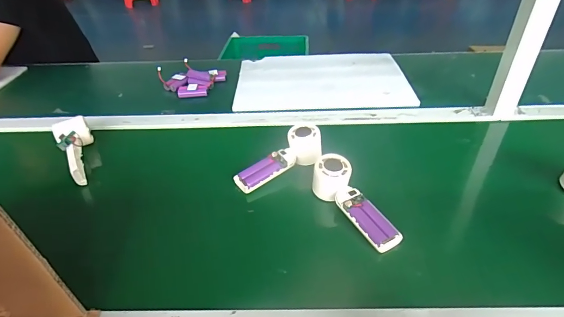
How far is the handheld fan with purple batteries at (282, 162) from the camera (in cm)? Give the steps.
Edges: (244, 193), (319, 129)
True size ≈ 16.9 cm
Apparent size = sqrt((319 - 244)^2 + (193 - 129)^2) = 99 px
Focal length ≈ 360 px
Depth = focal length * true size / apparent size = 360 * 16.9 / 99 = 61.5 cm
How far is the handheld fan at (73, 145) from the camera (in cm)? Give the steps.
Edges: (57, 122), (86, 184)
True size ≈ 12.4 cm
Apparent size = sqrt((86 - 57)^2 + (184 - 122)^2) = 68 px
Depth = focal length * true size / apparent size = 360 * 12.4 / 68 = 65.6 cm
